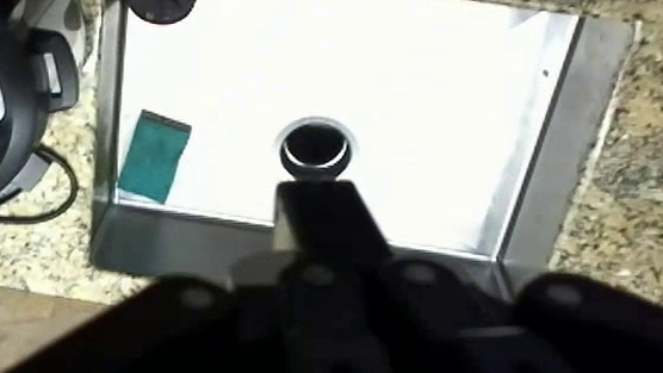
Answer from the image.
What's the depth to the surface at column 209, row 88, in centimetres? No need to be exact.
107 cm

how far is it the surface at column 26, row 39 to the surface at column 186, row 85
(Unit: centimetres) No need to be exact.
40 cm

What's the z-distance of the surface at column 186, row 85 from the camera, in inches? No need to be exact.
42 in

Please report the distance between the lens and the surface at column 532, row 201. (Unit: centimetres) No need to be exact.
111 cm

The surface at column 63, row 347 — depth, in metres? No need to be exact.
0.11 m

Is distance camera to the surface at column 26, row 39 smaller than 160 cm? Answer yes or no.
yes

